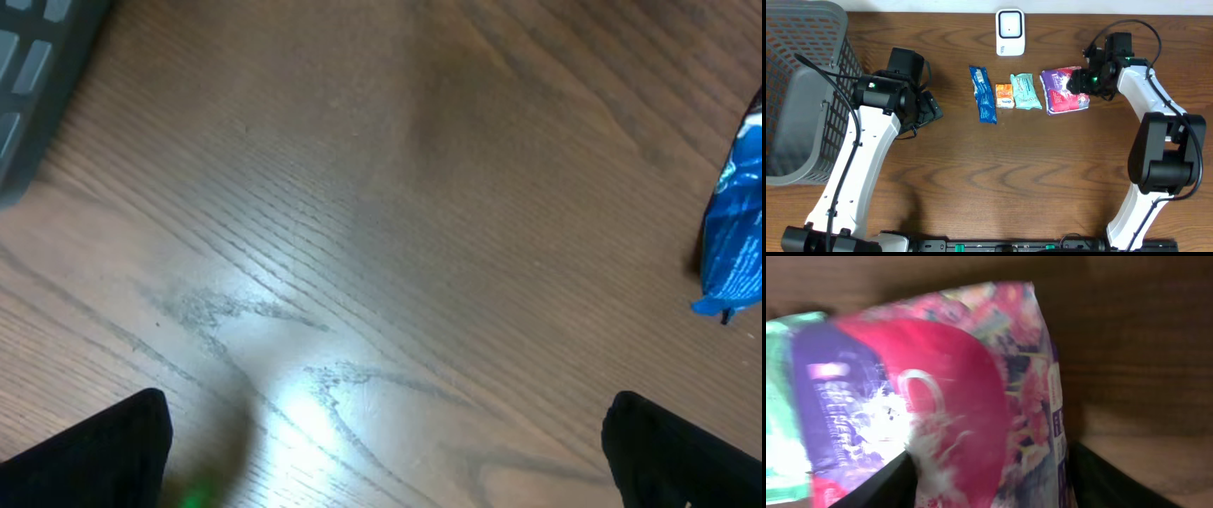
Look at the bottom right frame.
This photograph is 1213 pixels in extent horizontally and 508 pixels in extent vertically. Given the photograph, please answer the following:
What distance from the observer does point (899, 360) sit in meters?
0.078

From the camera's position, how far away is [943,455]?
0.076 meters

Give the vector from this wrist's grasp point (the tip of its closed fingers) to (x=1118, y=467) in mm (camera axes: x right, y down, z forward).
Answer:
(71, 11, 26)

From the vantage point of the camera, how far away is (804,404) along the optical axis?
0.299ft

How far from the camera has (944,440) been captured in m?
0.076

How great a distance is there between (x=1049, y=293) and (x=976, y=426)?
84 mm

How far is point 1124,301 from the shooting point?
0.365ft

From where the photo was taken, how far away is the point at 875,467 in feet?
0.274

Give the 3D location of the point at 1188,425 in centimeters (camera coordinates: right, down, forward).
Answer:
(9.9, 2.2, 11.1)

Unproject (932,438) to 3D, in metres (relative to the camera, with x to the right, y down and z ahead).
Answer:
(-0.018, 0.019, 0.076)

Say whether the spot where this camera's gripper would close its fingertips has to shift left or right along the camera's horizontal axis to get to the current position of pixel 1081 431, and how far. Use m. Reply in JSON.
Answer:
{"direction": "right", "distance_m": 0.052}

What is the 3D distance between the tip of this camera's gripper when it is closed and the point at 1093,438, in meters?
0.065

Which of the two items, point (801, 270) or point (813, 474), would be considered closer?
point (813, 474)

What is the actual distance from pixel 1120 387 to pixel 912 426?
0.103 m

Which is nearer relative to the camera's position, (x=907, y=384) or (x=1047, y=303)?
(x=907, y=384)

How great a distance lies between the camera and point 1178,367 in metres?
0.109

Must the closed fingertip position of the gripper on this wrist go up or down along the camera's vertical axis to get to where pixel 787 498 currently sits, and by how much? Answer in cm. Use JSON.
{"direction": "down", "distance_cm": 3.8}

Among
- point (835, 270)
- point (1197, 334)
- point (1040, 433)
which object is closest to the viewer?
point (1040, 433)

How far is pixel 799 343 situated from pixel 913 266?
0.077 metres

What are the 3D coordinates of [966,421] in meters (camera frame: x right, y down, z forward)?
(-0.007, 0.013, 0.075)

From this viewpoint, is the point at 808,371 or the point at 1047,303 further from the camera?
the point at 1047,303

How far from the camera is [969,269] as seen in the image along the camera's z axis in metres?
0.129

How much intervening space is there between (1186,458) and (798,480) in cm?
21.8

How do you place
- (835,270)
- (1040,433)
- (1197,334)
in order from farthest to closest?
(835,270)
(1197,334)
(1040,433)

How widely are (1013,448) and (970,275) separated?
0.331ft

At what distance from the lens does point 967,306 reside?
0.257 ft

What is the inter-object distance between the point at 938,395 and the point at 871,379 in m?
0.027
